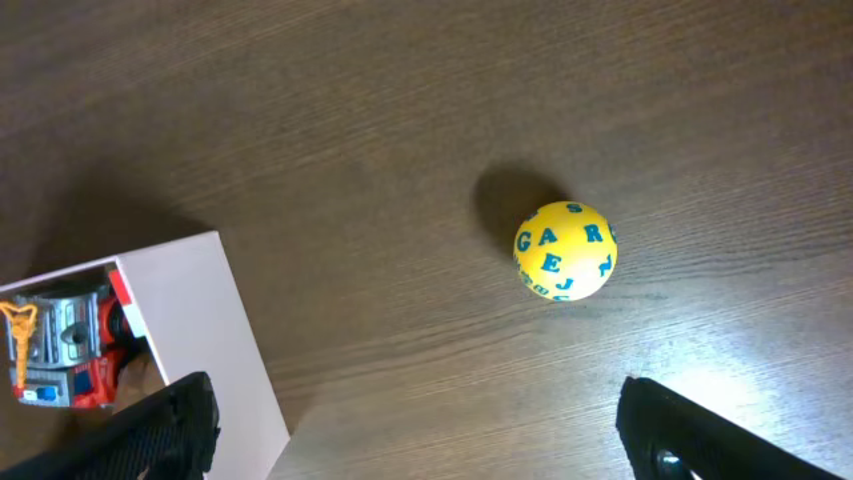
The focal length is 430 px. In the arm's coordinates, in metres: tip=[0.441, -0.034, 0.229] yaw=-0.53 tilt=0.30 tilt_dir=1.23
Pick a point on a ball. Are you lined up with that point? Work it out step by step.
Ball: at (564, 255)
Spot straight below the gripper: (443, 244)
Error right in the image ≈ 0.075 m
Error up in the image ≈ 0.003 m
Image right, in the arm's axes = (cos(yaw), sin(yaw)) = (cos(-0.53), sin(-0.53)) = (0.863, -0.506)
Image up, in the arm's axes = (-sin(yaw), cos(yaw)) = (0.506, 0.863)
Move = error right × image right + error up × image up = 0.075 × (0.863, -0.506) + 0.003 × (0.506, 0.863) = (0.066, -0.035) m
Goal = tip + move = (0.441, -0.034) + (0.066, -0.035) = (0.507, -0.069) m
Distance to move = √(0.066² + (-0.035)²) = 0.075 m
Lined up (within 0.02 m)? 0.075 ≥ 0.02, so no
